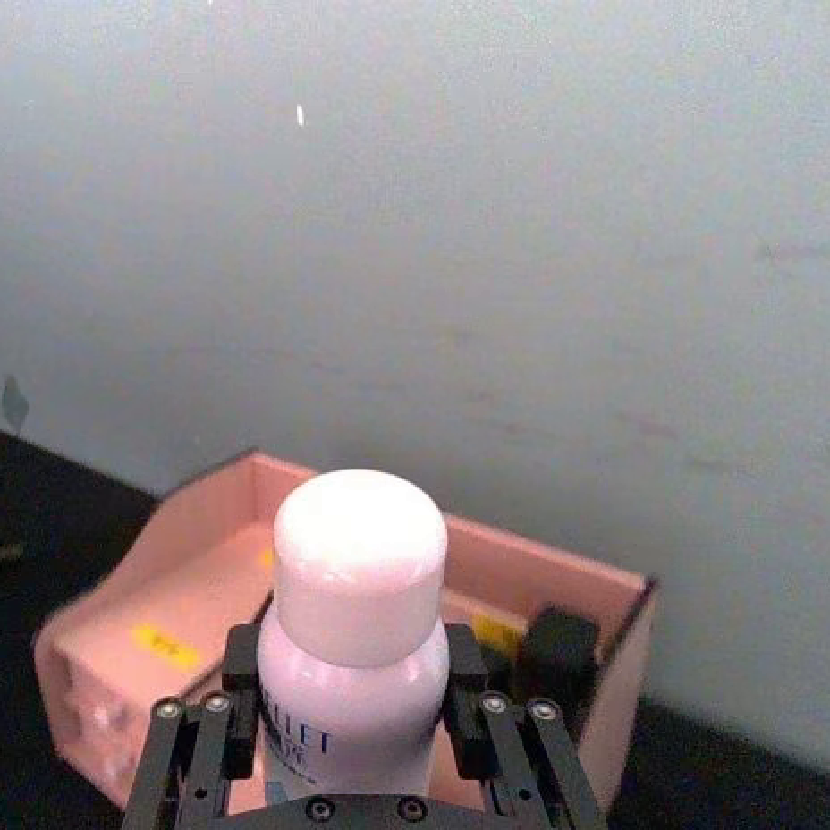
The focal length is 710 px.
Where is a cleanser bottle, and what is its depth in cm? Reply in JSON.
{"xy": [351, 643], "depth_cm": 12.8}
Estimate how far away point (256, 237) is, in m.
0.553
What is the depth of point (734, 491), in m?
0.396
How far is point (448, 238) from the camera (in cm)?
45.4
